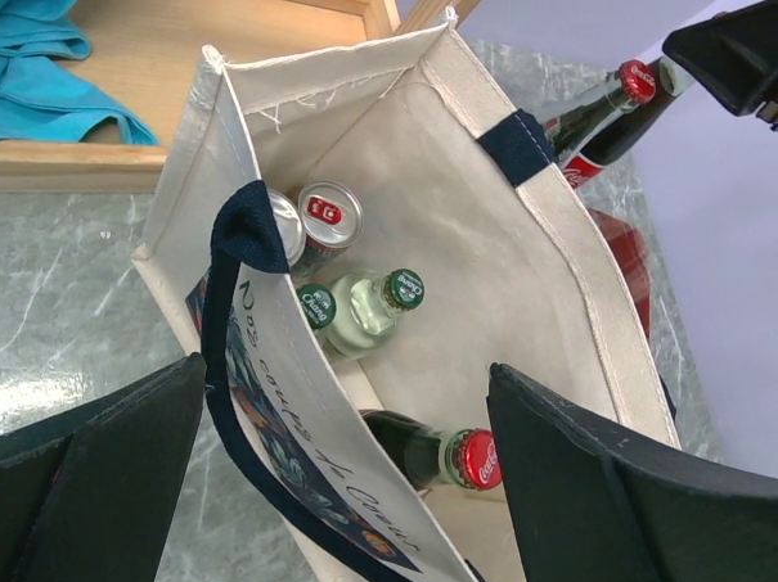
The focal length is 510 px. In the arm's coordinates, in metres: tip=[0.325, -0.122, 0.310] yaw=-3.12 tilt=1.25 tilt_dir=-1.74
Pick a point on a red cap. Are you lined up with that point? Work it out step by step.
Red cap: at (637, 77)
Going straight down, the gripper lands at: (220, 418)
Offset right in the picture ≈ 0.196 m
Offset up in the picture ≈ 0.202 m
Picture right, in the arm's axes = (cos(yaw), sin(yaw)) = (cos(-3.12), sin(-3.12)) = (-1.000, -0.022)
Picture up, in the arm's axes = (-sin(yaw), cos(yaw)) = (0.022, -1.000)
Move = offset right × picture right + offset up × picture up = 0.196 × (-1.000, -0.022) + 0.202 × (0.022, -1.000) = (-0.192, -0.206) m
New position = tip + move = (0.325, -0.122) + (-0.192, -0.206) = (0.133, -0.328) m
Length of the move = √((-0.192)² + (-0.206)²) = 0.282 m
Lined up (within 0.02 m)? 0.282 ≥ 0.02, so no
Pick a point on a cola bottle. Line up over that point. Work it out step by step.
Cola bottle: at (431, 456)
Going straight down, the gripper lands at: (220, 418)
Offset right in the picture ≈ 0.091 m
Offset up in the picture ≈ -0.020 m
Picture right, in the arm's axes = (cos(yaw), sin(yaw)) = (cos(-3.12), sin(-3.12)) = (-1.000, -0.022)
Picture up, in the arm's axes = (-sin(yaw), cos(yaw)) = (0.022, -1.000)
Move = offset right × picture right + offset up × picture up = 0.091 × (-1.000, -0.022) + (-0.020) × (0.022, -1.000) = (-0.091, 0.018) m
New position = tip + move = (0.325, -0.122) + (-0.091, 0.018) = (0.234, -0.104) m
Length of the move = √((-0.091)² + 0.018²) = 0.093 m
Lined up already (within 0.02 m)? 0.093 ≥ 0.02, so no
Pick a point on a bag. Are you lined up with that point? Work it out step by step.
Bag: at (399, 118)
Going straight down, the gripper lands at: (220, 418)
Offset right in the picture ≈ 0.077 m
Offset up in the picture ≈ 0.182 m
Picture right, in the arm's axes = (cos(yaw), sin(yaw)) = (cos(-3.12), sin(-3.12)) = (-1.000, -0.022)
Picture up, in the arm's axes = (-sin(yaw), cos(yaw)) = (0.022, -1.000)
Move = offset right × picture right + offset up × picture up = 0.077 × (-1.000, -0.022) + 0.182 × (0.022, -1.000) = (-0.073, -0.184) m
New position = tip + move = (0.325, -0.122) + (-0.073, -0.184) = (0.252, -0.306) m
Length of the move = √((-0.073)² + (-0.184)²) = 0.198 m
Lined up (within 0.02 m)? 0.198 ≥ 0.02, so no
